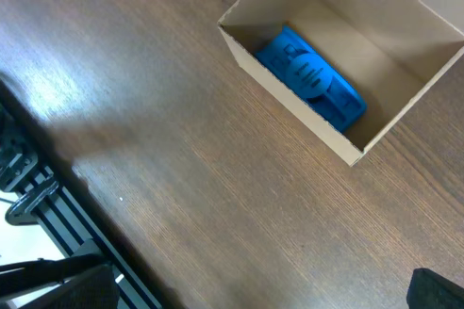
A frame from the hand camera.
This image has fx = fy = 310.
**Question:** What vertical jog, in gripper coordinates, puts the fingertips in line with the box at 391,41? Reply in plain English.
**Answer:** The up/down move of the end effector in its own frame that lines it up with the box at 391,41 is 59 millimetres up.

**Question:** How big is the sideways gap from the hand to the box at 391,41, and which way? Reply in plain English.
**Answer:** The left-right offset of the box at 391,41 with respect to the end effector is 144 millimetres to the right.

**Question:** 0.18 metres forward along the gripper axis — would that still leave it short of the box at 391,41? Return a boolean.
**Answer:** true

